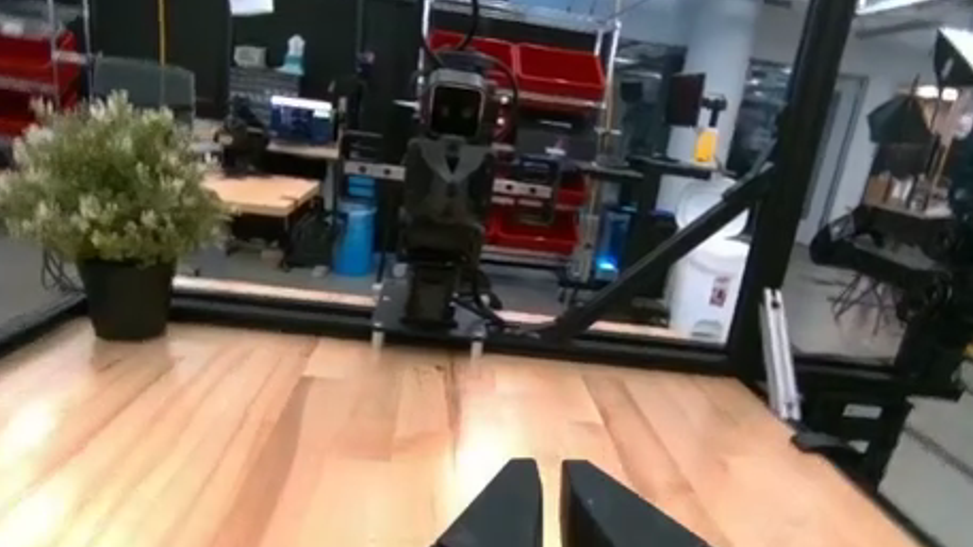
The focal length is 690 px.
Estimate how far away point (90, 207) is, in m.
0.562
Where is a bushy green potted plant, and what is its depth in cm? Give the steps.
Position in the image: (113, 190)
Opposite edges: (59, 257), (190, 148)
Span in pixels = √((190 − 59)² + (257 − 148)²) = 170 px
True span ≈ 14.8 cm
Depth = focal length × true span ÷ span in pixels = 690 × 14.8 ÷ 170 = 60.1 cm
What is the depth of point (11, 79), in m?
4.147
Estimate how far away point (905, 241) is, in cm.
88.5
